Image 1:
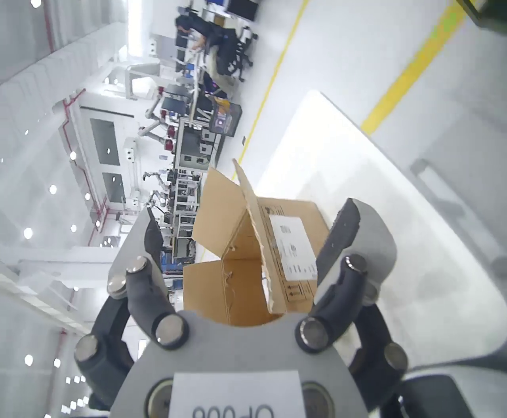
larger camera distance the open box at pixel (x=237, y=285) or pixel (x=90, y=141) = pixel (x=90, y=141)
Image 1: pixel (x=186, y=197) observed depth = 17.2 feet
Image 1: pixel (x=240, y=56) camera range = 8.9 feet
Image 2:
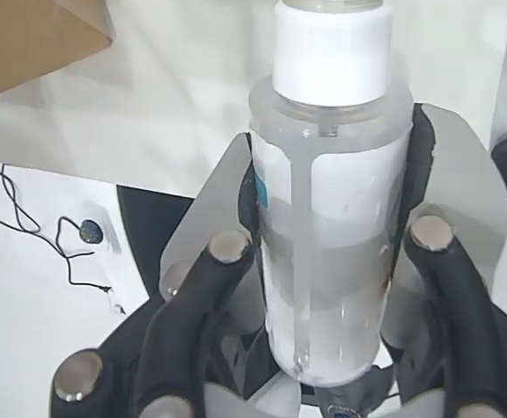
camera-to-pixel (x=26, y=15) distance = 0.6 feet
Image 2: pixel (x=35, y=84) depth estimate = 0.9 feet
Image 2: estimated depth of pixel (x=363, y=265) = 0.4 feet
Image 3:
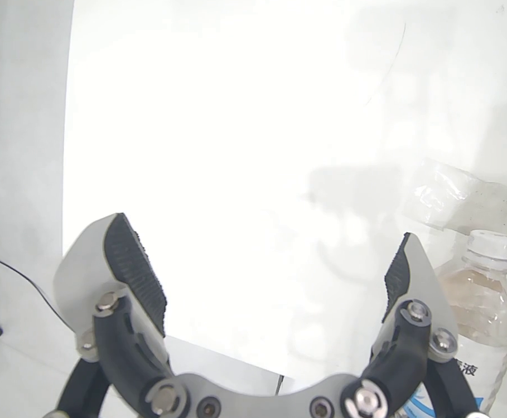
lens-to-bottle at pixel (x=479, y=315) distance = 0.5 feet
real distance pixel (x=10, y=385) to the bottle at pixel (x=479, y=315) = 7.3 feet
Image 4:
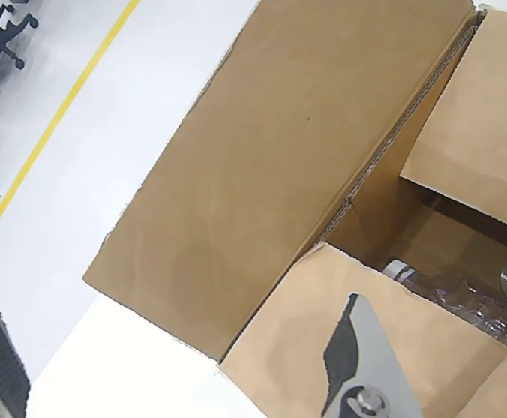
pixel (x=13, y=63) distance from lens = 8.2 feet
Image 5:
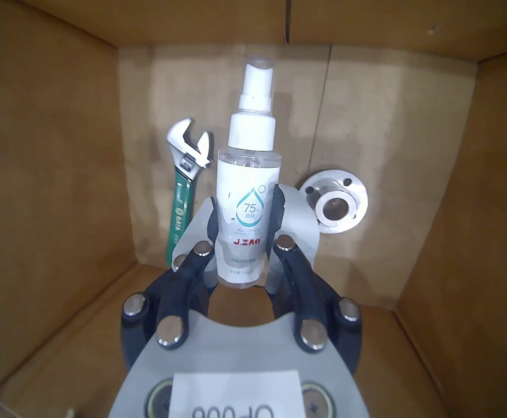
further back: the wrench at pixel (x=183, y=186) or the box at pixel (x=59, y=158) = the wrench
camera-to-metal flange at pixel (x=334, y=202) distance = 0.5 feet
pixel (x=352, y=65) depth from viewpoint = 0.4 feet
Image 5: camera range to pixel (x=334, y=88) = 0.4 feet
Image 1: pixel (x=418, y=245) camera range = 0.8 feet
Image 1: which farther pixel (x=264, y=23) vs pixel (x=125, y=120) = pixel (x=125, y=120)
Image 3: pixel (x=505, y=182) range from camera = 0.6 feet
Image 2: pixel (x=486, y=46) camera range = 0.5 feet
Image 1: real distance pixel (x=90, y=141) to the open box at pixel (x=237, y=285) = 24.7 feet
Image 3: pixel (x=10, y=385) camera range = 4.7 feet
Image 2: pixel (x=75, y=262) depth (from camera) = 5.3 feet
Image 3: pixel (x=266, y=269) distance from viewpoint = 0.8 feet
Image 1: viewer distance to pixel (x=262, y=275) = 1.9 feet
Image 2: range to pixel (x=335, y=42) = 0.3 feet
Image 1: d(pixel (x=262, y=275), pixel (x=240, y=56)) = 10.4 feet
